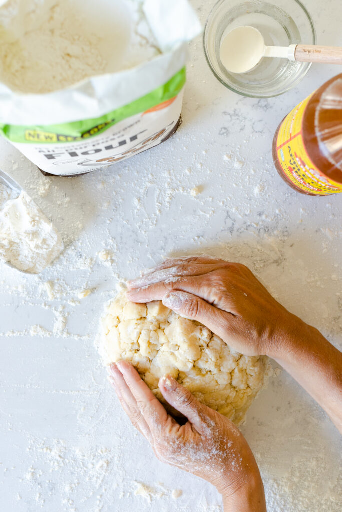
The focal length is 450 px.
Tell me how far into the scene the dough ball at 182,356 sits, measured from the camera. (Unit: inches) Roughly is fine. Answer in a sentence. From where the picture was taken, the dough ball at 182,356 is about 19in away.
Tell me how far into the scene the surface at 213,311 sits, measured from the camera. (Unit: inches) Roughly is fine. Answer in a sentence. From where the picture was taken, the surface at 213,311 is about 19in away.
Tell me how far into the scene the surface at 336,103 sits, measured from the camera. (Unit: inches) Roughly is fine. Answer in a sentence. From where the picture was taken, the surface at 336,103 is about 17in away.
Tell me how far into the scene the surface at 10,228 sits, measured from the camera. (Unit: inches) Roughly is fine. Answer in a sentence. From where the picture was taken, the surface at 10,228 is about 20in away.
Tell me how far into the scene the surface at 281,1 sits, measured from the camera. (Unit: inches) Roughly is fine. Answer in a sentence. From where the picture was taken, the surface at 281,1 is about 21in away.
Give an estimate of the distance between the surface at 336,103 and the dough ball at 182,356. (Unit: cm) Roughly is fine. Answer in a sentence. A straight line from the surface at 336,103 to the dough ball at 182,356 would be 30cm long.
